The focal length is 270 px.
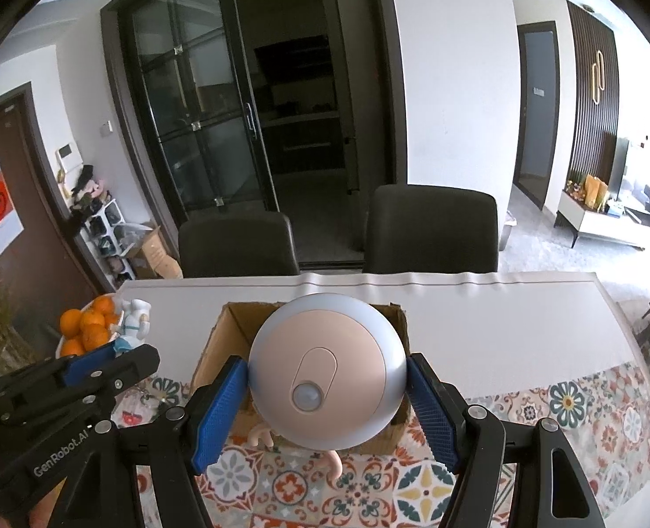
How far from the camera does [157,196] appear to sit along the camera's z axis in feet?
4.873

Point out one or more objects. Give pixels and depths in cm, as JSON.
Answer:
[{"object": "ball toy", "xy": [325, 372], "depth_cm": 9.6}, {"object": "box", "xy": [219, 337], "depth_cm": 31.9}]

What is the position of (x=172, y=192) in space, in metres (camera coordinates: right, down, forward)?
(-0.993, -0.485, 1.530)

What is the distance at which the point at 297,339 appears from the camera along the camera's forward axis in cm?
10.3

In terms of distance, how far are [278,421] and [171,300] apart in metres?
0.636

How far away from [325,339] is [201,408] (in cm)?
5.2

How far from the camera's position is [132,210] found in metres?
1.509

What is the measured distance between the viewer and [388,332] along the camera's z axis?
106 millimetres

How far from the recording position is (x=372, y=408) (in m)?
0.094

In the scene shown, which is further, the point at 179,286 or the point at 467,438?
the point at 179,286

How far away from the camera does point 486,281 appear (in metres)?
0.520

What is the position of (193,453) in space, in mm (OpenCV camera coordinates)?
(-38, 53, 56)

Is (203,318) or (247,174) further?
(247,174)

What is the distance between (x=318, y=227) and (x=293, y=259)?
1564 millimetres

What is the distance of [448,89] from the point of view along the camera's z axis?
93.3 centimetres

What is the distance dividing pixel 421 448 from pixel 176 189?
5.926ft

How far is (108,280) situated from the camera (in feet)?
5.363

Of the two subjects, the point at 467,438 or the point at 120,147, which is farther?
the point at 120,147
